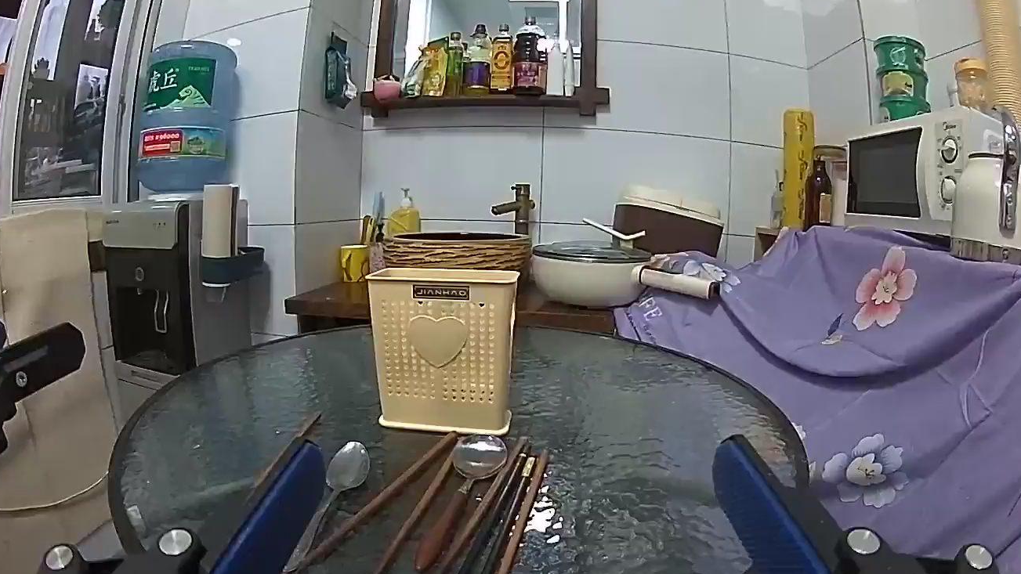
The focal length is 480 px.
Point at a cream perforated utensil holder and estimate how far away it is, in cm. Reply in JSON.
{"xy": [439, 325], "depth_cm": 44.8}
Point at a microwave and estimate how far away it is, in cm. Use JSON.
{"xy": [906, 166], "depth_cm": 73.0}
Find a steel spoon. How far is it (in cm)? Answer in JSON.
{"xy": [349, 466], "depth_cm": 36.4}
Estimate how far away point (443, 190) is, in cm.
149.9
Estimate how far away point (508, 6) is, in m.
1.374
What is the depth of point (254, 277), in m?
1.186
